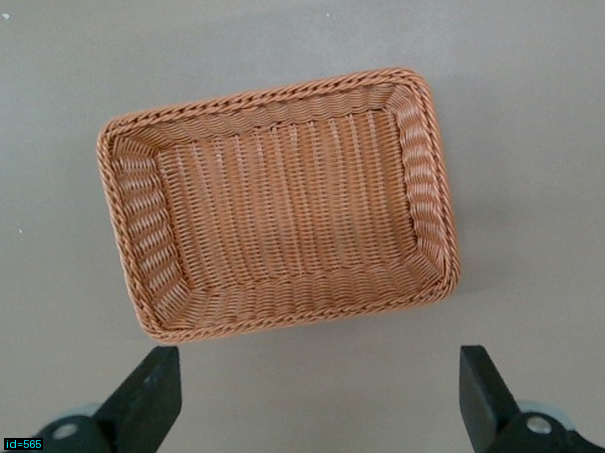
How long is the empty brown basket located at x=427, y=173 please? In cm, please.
34.3

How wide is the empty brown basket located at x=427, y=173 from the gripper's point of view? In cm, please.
24.1

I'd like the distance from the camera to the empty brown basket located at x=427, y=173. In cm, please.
49.0

